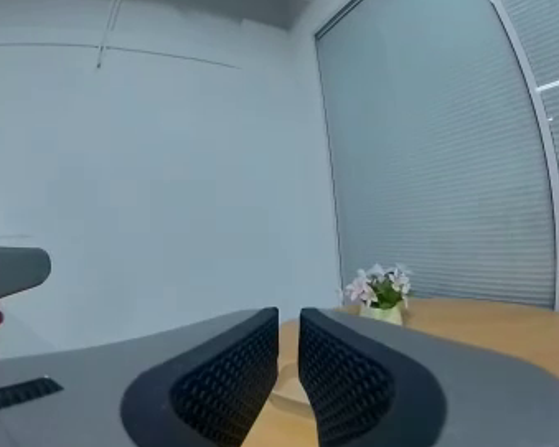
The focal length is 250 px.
**Question:** Is the point at <286, 141> nearer the camera than the flowers at <378, 291> is?
**Answer:** No

**Question:** How far into the scene is the point at <393, 101>, counting from the camera?
**Answer:** 102.2 centimetres

**Question:** Length of the straight line joining the flowers at <378, 291> and the point at <233, 302>?
**Answer:** 89.7 centimetres

**Question:** What's the distance to the point at <500, 116> from the camera position?
**Answer:** 64.4 centimetres

**Question:** Which has the lower depth value, the point at <398, 192> or the point at <266, 169>?
**Answer:** The point at <398, 192>

**Question:** What depth would a depth sensor at the camera report for the point at <233, 302>?
**Answer:** 136.1 centimetres

**Question:** Work out how far the point at <431, 35> is from the camera's viewpoint.
**Answer:** 78.6 centimetres

